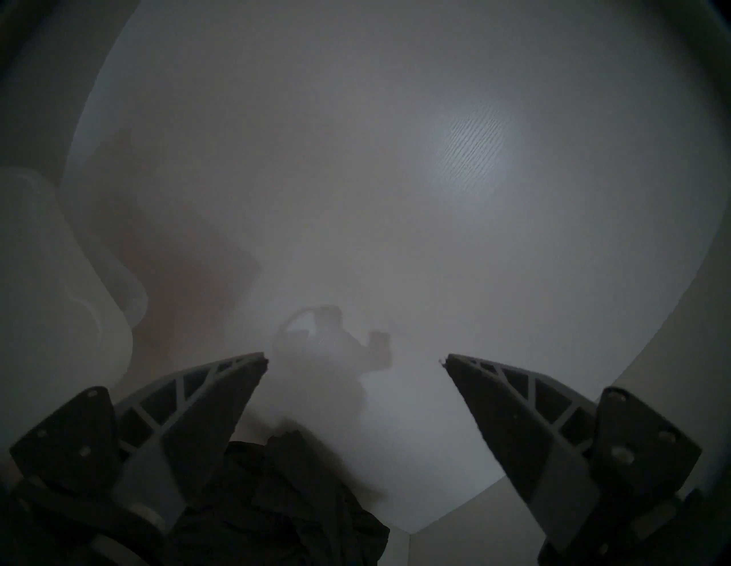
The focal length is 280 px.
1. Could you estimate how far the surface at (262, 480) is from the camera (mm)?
319 mm
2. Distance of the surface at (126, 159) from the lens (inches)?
15.1 in
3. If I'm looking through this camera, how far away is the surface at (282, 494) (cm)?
30.8 cm
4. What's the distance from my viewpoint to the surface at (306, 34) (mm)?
293 mm
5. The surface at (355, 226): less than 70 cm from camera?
yep
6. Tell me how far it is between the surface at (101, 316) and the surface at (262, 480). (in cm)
27.6 cm
